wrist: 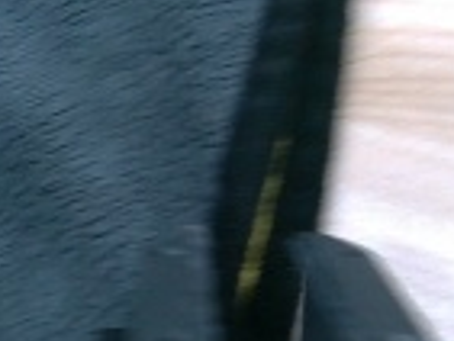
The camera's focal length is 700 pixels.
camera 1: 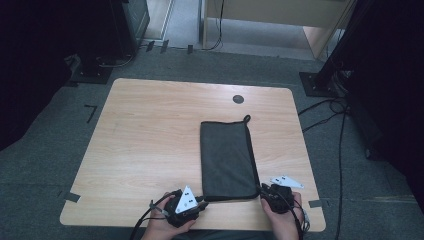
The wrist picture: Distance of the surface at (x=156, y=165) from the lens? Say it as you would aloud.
four inches
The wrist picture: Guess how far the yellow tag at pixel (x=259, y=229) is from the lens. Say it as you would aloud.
four inches
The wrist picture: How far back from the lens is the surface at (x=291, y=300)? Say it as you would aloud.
four inches
